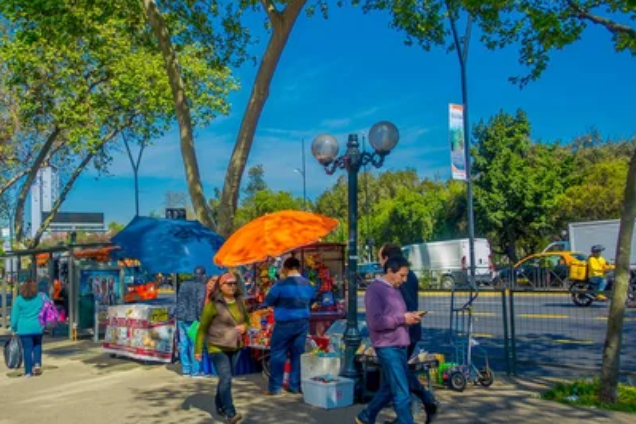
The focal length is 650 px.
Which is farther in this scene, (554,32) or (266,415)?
(554,32)

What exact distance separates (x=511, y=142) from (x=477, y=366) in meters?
32.5

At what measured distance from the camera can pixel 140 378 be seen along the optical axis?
10147 millimetres

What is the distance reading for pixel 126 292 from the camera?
17185 millimetres

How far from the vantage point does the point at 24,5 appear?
36.4 feet

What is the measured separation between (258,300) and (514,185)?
30855mm

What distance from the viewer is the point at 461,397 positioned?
8.21 m

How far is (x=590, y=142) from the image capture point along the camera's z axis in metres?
51.3

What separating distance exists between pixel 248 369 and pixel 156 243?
9.00ft

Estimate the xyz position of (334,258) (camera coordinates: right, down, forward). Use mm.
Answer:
(308, 884, 12484)

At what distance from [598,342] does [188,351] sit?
619 centimetres

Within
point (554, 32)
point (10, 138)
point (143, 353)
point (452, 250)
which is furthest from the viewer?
point (452, 250)

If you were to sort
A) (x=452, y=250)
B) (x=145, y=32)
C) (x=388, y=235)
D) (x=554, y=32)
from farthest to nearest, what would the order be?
(x=388, y=235), (x=452, y=250), (x=145, y=32), (x=554, y=32)

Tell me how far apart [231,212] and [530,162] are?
33906 mm

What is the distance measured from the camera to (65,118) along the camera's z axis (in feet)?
74.3

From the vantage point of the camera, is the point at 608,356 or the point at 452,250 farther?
the point at 452,250

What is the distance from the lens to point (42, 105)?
74.2 feet

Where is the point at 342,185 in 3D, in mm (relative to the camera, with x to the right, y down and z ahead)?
(2383, -2664, 64924)

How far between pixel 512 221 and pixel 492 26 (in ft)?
104

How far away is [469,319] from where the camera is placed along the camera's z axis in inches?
345

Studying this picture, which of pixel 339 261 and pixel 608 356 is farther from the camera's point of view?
pixel 339 261

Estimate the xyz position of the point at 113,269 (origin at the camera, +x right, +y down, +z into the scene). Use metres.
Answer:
(-5.43, 1.52, 16.91)

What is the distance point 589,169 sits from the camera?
44.2m
